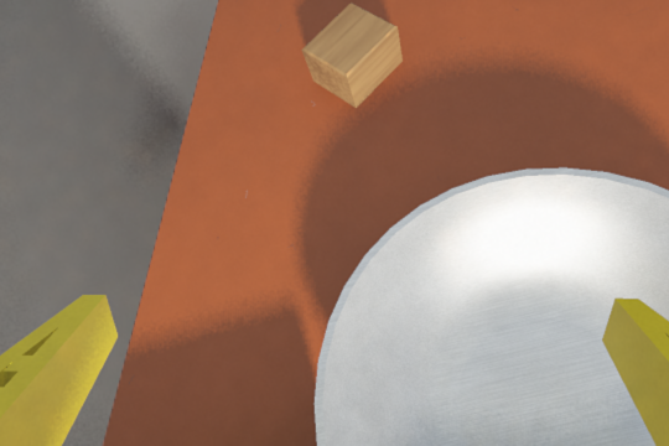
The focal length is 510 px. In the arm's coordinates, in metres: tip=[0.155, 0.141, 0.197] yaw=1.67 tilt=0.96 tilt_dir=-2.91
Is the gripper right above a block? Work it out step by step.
Block: at (353, 53)
Going straight down, the gripper lands at: (412, 394)
Error right in the image ~ -0.023 m
Error up in the image ~ 0.166 m
Image right, in the arm's axes = (cos(yaw), sin(yaw)) = (cos(1.67), sin(1.67)) = (-0.099, 0.995)
Image up, in the arm's axes = (-sin(yaw), cos(yaw)) = (-0.995, -0.099)
Move = error right * image right + error up * image up = -0.023 * (-0.099, 0.995) + 0.166 * (-0.995, -0.099) = (-0.163, -0.039) m
Goal = tip + move = (0.155, 0.141) + (-0.163, -0.039) = (-0.008, 0.102) m
Distance to move = sqrt((-0.163)**2 + (-0.039)**2) = 0.168 m
Lined up (within 0.02 m)? 0.168 >= 0.02, so no
